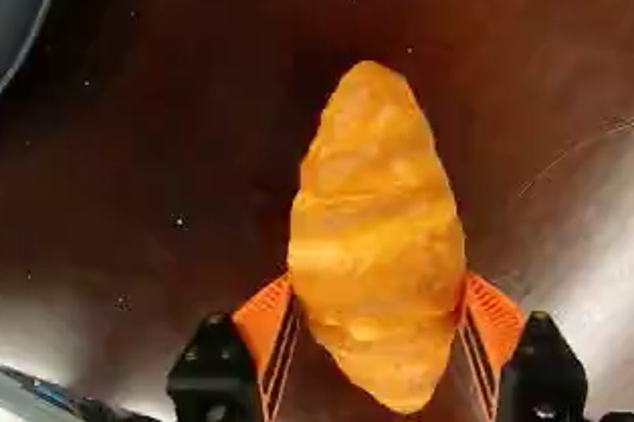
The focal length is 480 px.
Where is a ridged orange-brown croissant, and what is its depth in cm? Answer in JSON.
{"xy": [378, 239], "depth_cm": 15.9}
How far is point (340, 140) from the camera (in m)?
0.16
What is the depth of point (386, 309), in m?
0.17
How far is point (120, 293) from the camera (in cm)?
21.0
